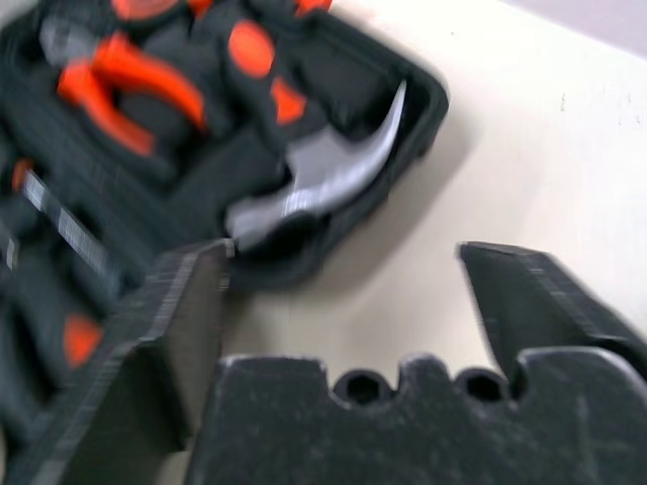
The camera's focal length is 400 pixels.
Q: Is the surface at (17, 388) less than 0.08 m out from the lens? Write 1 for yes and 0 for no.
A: 0
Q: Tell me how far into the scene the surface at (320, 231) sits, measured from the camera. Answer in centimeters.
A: 16.7 cm
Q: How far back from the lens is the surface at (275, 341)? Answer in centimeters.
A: 16.1 cm
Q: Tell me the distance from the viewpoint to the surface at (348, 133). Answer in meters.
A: 0.186 m
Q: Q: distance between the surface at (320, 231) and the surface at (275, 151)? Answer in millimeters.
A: 44 mm
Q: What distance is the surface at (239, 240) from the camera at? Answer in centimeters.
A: 17.0 cm
